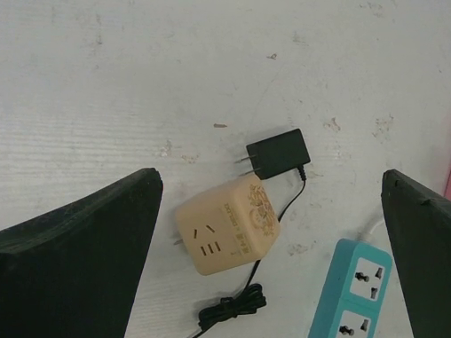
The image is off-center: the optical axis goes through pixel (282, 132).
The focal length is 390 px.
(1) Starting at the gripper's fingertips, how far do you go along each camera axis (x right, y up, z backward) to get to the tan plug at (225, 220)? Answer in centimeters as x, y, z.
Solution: (-3.6, -4.6, -12.7)
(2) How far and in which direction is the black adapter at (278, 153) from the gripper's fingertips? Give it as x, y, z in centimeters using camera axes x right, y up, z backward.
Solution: (0.1, -0.3, -20.3)
